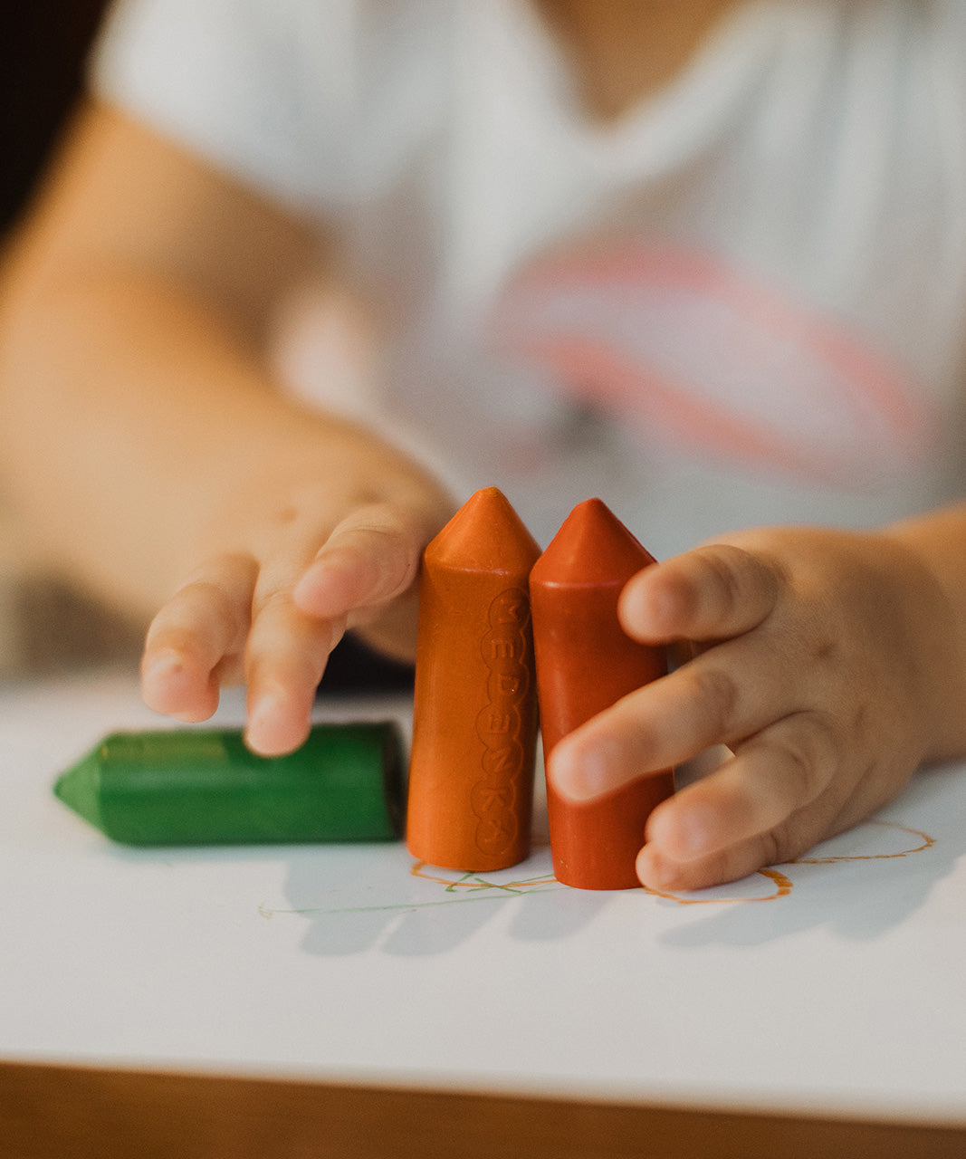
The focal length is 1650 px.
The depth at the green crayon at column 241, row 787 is 29.4 centimeters.
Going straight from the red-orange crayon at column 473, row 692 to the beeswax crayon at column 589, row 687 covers 2.2 centimeters.
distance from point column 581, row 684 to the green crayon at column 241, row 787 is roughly 6.7 centimeters
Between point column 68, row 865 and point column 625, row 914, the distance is 10.2 centimeters.
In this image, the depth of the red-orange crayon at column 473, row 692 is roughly 28.0 centimeters.
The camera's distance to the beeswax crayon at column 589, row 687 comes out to 27.1 centimeters.
